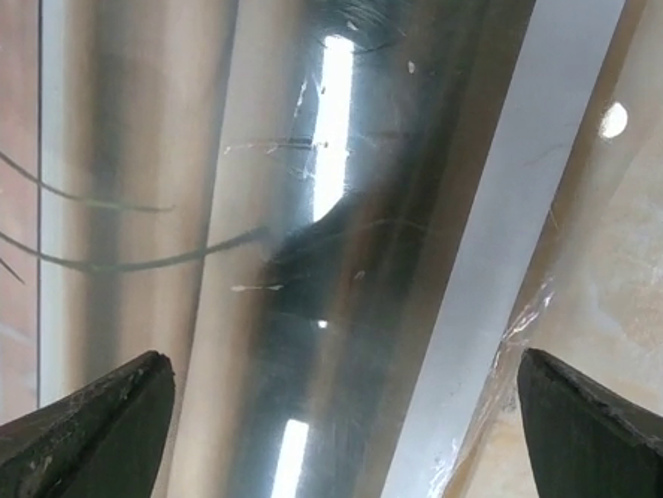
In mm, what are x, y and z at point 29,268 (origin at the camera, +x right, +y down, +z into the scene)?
(-88, 6, 191)

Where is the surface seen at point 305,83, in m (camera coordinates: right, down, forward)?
(-0.006, -0.038, 0.151)

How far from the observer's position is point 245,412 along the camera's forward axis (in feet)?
0.62

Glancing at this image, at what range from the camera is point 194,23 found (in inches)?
6.02

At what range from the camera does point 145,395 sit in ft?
0.42

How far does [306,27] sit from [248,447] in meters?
0.12

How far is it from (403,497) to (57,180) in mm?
132

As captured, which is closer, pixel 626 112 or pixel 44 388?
pixel 626 112

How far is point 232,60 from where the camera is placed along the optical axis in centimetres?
15.4

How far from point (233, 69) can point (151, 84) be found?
0.073 feet

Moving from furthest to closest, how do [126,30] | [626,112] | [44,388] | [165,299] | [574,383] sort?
1. [44,388]
2. [165,299]
3. [126,30]
4. [626,112]
5. [574,383]

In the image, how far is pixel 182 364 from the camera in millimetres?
189

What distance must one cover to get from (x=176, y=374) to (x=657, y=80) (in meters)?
0.15

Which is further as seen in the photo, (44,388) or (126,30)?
(44,388)

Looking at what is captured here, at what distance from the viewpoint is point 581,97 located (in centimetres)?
13.8

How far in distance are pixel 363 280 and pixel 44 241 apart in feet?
0.30

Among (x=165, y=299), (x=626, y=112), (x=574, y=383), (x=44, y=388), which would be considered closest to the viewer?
(x=574, y=383)

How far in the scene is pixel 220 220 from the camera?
0.17 meters

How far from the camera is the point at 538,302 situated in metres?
0.16

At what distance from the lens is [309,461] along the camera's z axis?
190 mm

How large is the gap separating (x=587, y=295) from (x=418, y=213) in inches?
1.80

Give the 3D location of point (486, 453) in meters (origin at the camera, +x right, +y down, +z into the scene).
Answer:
(0.043, 0.057, 0.175)

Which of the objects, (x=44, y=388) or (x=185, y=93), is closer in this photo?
(x=185, y=93)
